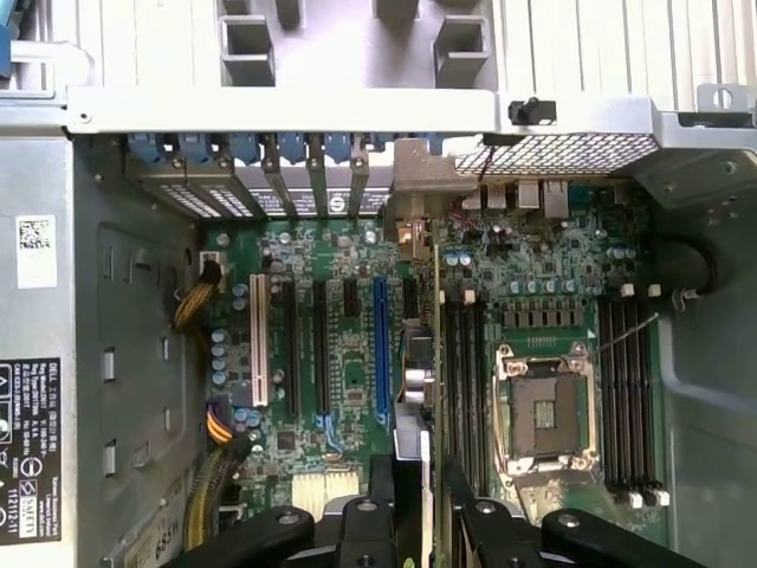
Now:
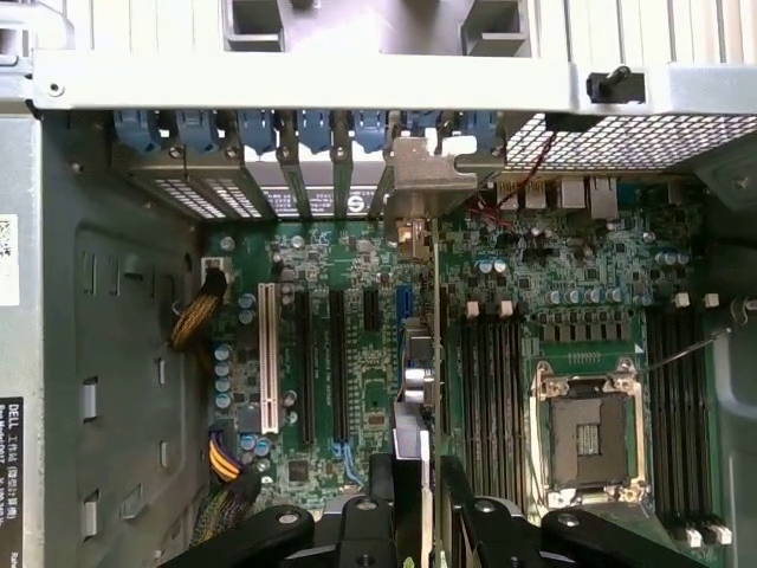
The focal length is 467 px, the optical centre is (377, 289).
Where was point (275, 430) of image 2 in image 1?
[264, 403]
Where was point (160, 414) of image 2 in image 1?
[164, 385]
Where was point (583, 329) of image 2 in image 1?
[540, 316]
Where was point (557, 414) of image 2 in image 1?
[517, 392]
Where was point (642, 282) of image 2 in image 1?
[595, 274]
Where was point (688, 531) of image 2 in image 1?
[631, 495]
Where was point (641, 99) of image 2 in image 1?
[552, 122]
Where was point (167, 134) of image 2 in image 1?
[170, 148]
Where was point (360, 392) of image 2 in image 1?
[340, 371]
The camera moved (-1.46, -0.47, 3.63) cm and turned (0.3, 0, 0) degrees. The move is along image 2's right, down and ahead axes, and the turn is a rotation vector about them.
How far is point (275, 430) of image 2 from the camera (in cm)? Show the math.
Match in image 1: (264, 403)
Lens distortion: small
With the camera's turn undone = (264, 403) rotated by (-0.3, 0, 0) degrees = (264, 406)
Shift in y = 406 - 430 = -24 px
Pixels from centre = 406 - 289 = 117 px
Depth = (focal length * move down - pixels from centre * move ahead) / shift = (467 * (-0.47) - 117 * 3.63) / (-24) = (-219.49 - 424.71) / (-24) = -644.2 / (-24) = 26.8 cm
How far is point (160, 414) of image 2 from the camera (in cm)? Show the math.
Match in image 1: (164, 385)
Lens distortion: small
With the camera's turn undone = (164, 385) rotated by (-0.3, 0, 0) degrees = (164, 388)
Shift in y = 388 - 414 = -26 px
Pixels from centre = 388 - 289 = 99 px
Depth = (focal length * move down - pixels from centre * move ahead) / shift = (467 * (-0.47) - 99 * 3.63) / (-26) = (-219.49 - 359.37) / (-26) = -578.86 / (-26) = 22.3 cm
